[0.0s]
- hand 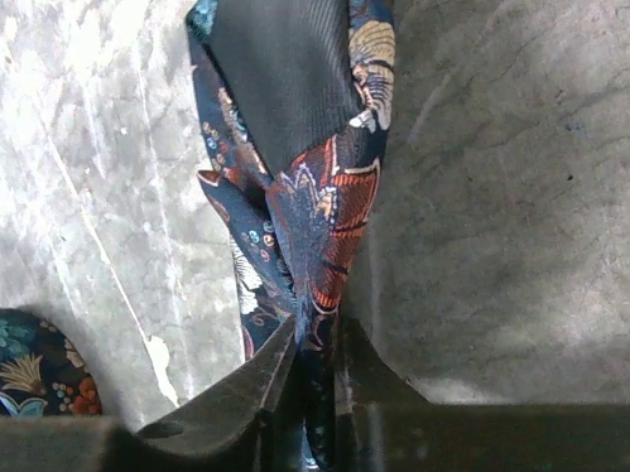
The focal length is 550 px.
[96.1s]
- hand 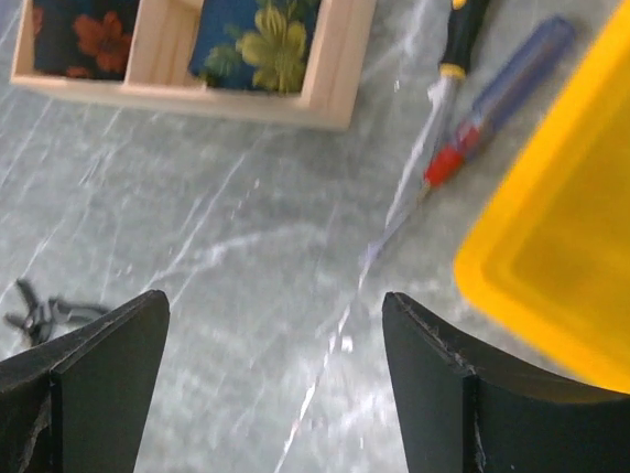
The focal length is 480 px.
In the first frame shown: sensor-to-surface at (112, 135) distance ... 0.18 m.
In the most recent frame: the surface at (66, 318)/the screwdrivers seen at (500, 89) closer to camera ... The screwdrivers seen at (500, 89).
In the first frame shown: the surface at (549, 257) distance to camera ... 0.11 m.
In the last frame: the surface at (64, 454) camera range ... 0.08 m.
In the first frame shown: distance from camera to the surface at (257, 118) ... 0.12 m.
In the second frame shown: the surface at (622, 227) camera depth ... 0.24 m.
